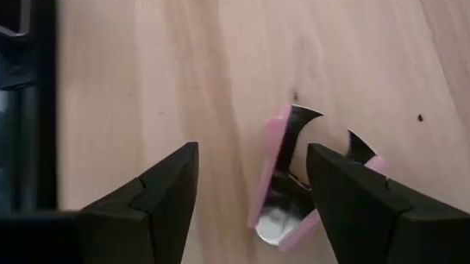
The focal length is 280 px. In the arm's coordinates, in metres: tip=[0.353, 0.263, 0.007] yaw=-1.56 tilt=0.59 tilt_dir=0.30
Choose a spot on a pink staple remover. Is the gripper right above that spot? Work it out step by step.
Pink staple remover: at (286, 178)
Going straight down, the gripper lands at: (260, 156)
Offset right in the image ≈ 0.011 m
Offset up in the image ≈ -0.009 m
Image right, in the arm's axes = (cos(yaw), sin(yaw)) = (cos(-1.56), sin(-1.56)) = (0.011, -1.000)
Image up, in the arm's axes = (-sin(yaw), cos(yaw)) = (1.000, 0.011)
Move = offset right · image right + offset up · image up = 0.011 · (0.011, -1.000) + (-0.009) · (1.000, 0.011) = (-0.009, -0.011) m
Target = tip + move = (0.353, 0.263) + (-0.009, -0.011) = (0.344, 0.252) m
Distance to move = √((-0.009)² + (-0.011)²) = 0.014 m
Lined up (within 0.02 m)? 0.014 < 0.02, so yes
